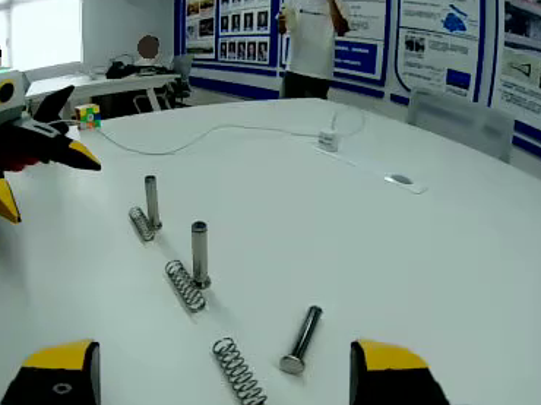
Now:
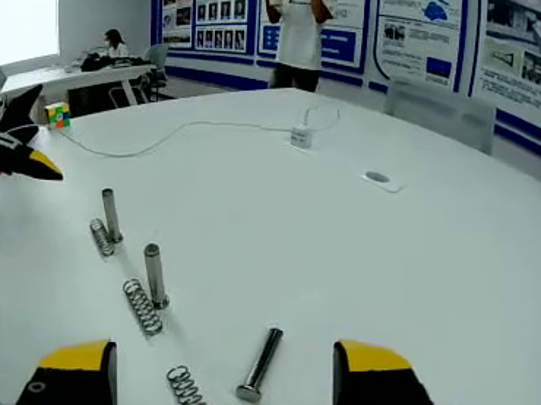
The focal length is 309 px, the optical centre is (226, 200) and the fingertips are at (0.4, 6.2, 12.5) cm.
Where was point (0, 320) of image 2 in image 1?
[33, 298]
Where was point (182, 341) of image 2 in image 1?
[224, 318]
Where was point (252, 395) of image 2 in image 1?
[295, 366]
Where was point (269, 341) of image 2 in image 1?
[310, 317]
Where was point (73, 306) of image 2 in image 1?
[110, 287]
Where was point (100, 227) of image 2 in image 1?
[139, 215]
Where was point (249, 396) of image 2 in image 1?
[292, 368]
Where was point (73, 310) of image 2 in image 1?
[110, 291]
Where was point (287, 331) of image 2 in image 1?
[325, 310]
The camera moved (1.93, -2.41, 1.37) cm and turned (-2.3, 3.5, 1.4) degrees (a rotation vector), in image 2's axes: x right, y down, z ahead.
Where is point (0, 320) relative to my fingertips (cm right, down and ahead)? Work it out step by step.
In image 1: (33, 298)
Lens distortion: too large to triangulate
Depth by eye ~ 19.7 cm
Right of the camera ~ -19.3 cm
Down from the camera ~ 10.3 cm
From the fingertips = (right, down, depth) - fingertips = (-19.3, 10.3, 19.7) - (0.4, 6.2, 12.5) = (-19.7, 4.1, 7.2) cm
Would the fingertips close on that exact spot? no
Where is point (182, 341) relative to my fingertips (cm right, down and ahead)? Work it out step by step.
In image 1: (224, 318)
Lens distortion: too large to triangulate
Depth by eye ~ 20.7 cm
Right of the camera ~ -3.2 cm
Down from the camera ~ 10.3 cm
From the fingertips = (right, down, depth) - fingertips = (-3.2, 10.3, 20.7) - (0.4, 6.2, 12.5) = (-3.6, 4.1, 8.2) cm
Would the fingertips close on that exact spot? no
